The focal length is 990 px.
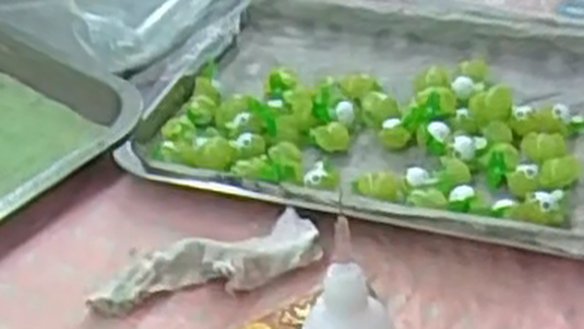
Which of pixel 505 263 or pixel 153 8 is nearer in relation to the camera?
pixel 505 263

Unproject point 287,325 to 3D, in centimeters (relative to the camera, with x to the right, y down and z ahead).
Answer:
(-0.2, 7.1, 43.7)

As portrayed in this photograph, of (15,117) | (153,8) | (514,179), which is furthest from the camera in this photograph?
(153,8)

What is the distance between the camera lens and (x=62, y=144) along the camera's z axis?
0.57 meters

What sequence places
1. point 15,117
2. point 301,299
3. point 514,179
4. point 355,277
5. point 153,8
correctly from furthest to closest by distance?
1. point 153,8
2. point 15,117
3. point 514,179
4. point 301,299
5. point 355,277

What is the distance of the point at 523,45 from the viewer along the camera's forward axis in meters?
0.60

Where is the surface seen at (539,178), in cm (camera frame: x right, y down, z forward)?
(12.8, 0.7, 50.5)

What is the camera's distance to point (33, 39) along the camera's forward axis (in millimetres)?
617

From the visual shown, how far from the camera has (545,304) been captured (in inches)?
17.92

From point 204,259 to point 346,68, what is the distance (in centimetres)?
21.3

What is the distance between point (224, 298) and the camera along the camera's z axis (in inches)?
18.28

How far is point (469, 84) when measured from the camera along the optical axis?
564mm

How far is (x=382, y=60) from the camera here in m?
0.62

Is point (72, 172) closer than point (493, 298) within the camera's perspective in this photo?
No

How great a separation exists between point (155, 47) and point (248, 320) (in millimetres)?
214

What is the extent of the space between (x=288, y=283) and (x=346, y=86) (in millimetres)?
144

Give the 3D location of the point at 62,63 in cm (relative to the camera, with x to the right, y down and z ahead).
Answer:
(-13.6, -5.9, 59.1)

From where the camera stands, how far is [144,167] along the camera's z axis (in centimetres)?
51.5

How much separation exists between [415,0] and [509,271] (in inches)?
10.25

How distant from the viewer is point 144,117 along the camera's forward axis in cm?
56.7

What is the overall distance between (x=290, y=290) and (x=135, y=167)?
0.375ft

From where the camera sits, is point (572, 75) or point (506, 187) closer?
point (506, 187)

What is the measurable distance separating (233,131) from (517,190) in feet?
0.53
